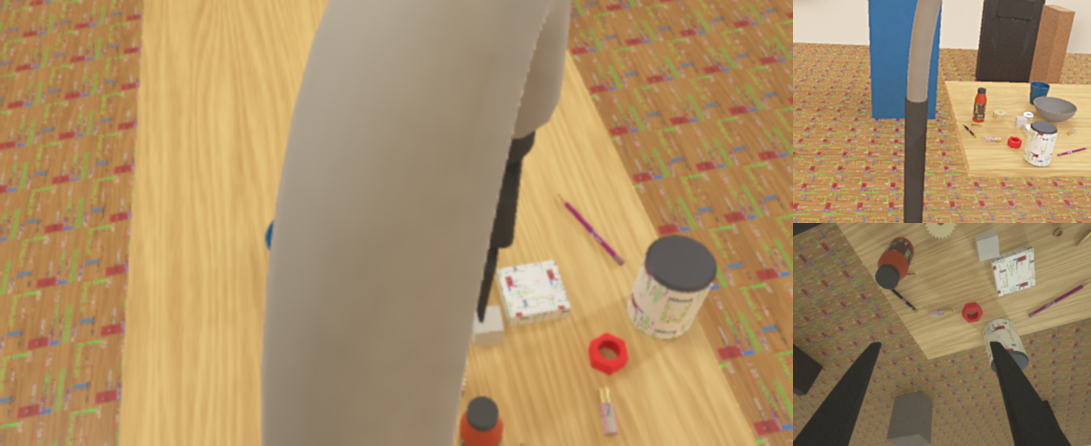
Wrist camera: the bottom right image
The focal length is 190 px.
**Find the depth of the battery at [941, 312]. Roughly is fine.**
40 cm

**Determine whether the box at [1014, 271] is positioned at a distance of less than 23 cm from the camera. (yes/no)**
no

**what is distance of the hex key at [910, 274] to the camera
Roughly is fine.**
36 cm

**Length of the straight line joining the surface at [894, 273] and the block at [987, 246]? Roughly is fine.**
16 cm

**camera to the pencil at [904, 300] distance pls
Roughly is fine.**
39 cm

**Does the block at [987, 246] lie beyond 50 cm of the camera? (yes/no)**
no

